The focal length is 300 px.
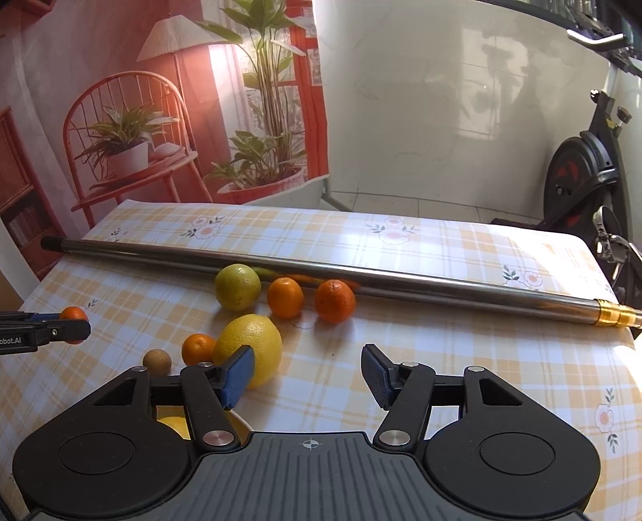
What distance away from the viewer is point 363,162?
1.29 metres

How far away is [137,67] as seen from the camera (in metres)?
0.60

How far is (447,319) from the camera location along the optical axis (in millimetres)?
270

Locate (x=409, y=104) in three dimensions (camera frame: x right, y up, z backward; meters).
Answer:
(0.428, 0.739, -1.045)

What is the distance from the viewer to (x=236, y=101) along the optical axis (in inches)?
32.87

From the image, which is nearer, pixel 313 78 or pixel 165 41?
pixel 165 41

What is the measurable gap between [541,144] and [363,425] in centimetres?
141.9

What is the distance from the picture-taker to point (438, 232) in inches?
14.84

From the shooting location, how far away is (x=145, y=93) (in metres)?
0.67

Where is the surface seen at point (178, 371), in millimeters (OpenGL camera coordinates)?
(-124, -87, -262)

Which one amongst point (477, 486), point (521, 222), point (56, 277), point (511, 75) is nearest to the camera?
point (477, 486)

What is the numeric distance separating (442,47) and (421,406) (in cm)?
131.6

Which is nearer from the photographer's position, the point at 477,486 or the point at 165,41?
the point at 477,486

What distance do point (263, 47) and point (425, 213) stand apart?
0.96 m

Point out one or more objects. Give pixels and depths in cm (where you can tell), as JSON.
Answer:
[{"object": "yellow checked cloth", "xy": [401, 361]}, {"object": "small brown fruit", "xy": [157, 361], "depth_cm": 24.9}, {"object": "green citrus", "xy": [238, 286], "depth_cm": 28.6}, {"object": "long metal pole", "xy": [361, 276], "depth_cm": 29.1}, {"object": "large yellow citrus", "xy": [263, 337], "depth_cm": 22.8}]

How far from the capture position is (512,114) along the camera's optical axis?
0.90m

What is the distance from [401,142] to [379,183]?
0.24m

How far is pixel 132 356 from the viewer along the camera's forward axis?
0.28m
